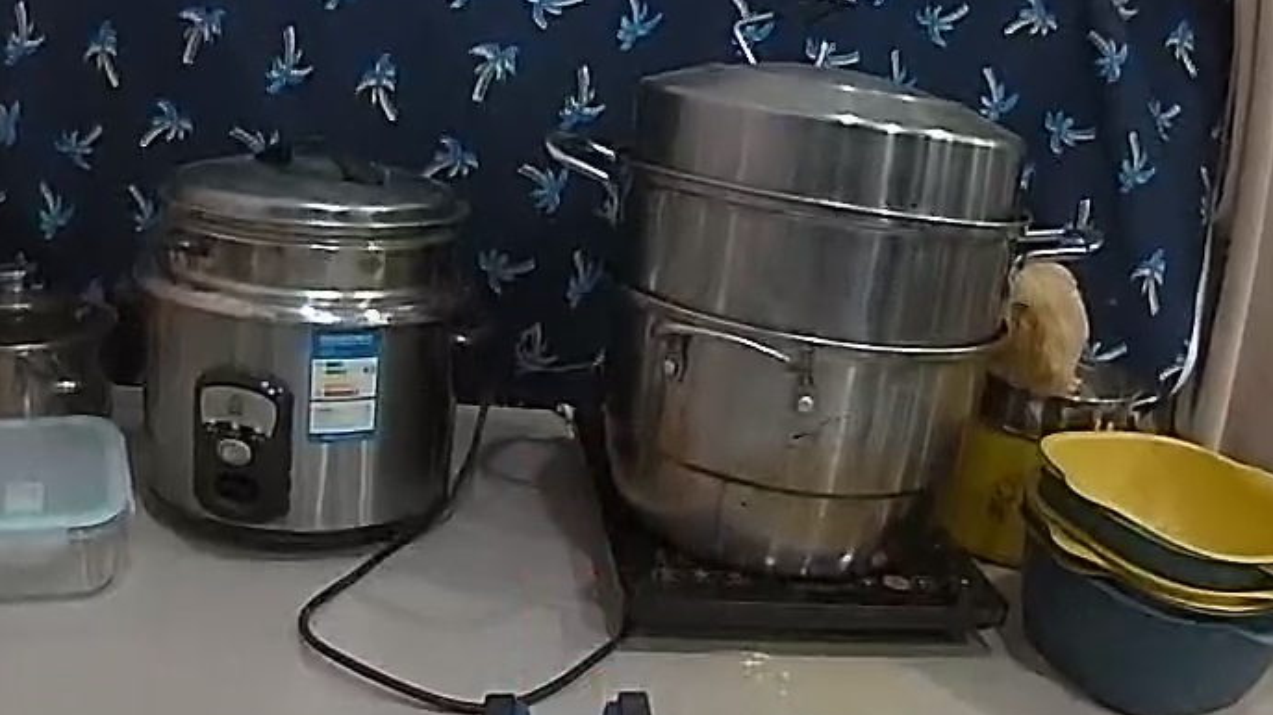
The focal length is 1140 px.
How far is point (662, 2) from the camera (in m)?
0.959
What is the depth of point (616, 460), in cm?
82.0
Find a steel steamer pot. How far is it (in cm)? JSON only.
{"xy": [823, 232], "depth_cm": 66.8}
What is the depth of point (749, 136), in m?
0.675
